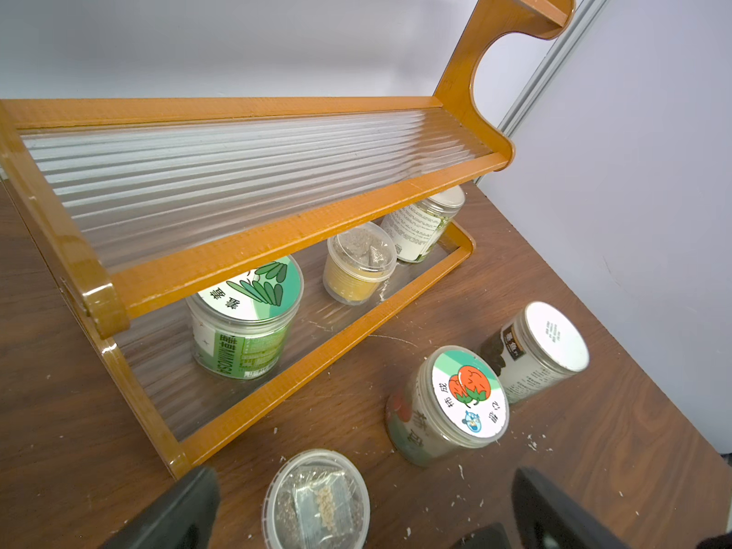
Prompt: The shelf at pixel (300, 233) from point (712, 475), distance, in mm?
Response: They're about 708 mm apart.

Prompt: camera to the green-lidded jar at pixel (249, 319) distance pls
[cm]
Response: 21 cm, roughly.

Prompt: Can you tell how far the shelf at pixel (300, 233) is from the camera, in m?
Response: The camera is 0.18 m from the shelf at pixel (300, 233).

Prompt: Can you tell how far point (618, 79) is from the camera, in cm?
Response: Looks like 59 cm.

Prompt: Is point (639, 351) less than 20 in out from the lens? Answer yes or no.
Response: No.

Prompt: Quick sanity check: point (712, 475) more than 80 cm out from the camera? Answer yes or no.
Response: No.

